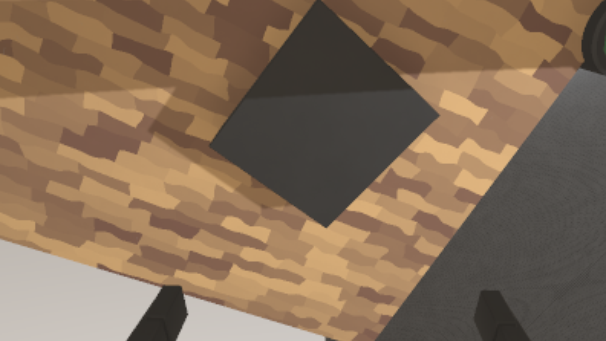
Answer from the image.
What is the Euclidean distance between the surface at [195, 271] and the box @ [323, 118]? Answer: 12.0 in
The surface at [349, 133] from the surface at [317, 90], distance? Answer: 2.1 in
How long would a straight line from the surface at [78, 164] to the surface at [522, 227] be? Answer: 58.3 in
